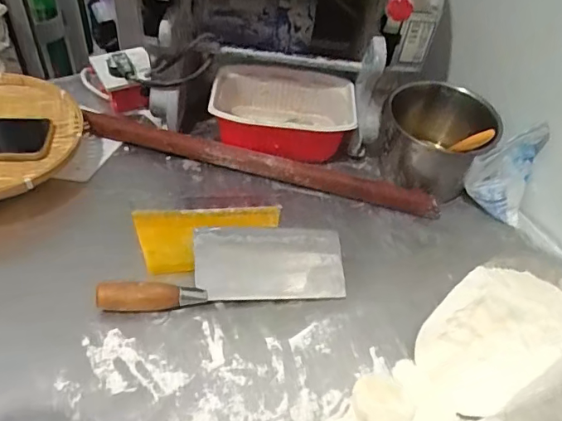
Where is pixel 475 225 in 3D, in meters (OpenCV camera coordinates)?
(0.274, 0.020, 0.692)

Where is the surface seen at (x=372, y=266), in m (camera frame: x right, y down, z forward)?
(0.116, 0.071, 0.622)

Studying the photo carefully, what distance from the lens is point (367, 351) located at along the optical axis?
0.543 metres

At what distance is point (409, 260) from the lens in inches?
25.05

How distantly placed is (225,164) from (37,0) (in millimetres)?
1399

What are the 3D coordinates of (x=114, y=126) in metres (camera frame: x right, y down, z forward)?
(-0.244, -0.124, 0.720)

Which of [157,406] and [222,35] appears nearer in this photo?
[157,406]

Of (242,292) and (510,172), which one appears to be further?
(510,172)

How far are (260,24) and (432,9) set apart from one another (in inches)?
10.31

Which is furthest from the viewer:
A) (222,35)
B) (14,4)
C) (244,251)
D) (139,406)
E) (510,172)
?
(14,4)

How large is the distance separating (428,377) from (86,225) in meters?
0.453

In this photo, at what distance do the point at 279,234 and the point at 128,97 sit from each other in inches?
13.75

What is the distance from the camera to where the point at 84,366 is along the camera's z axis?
1.659ft

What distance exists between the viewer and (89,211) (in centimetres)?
64.9

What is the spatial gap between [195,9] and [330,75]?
8.72 inches

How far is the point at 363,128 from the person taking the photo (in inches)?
27.71

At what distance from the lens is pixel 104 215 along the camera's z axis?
645 millimetres

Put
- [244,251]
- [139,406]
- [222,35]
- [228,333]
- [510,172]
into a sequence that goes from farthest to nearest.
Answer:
[222,35], [510,172], [244,251], [228,333], [139,406]

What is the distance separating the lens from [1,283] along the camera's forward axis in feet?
1.927

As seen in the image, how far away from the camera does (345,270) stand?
0.611m

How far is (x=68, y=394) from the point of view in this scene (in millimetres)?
483

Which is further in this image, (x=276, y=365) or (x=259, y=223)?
(x=259, y=223)

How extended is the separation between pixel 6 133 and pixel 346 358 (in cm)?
53.7
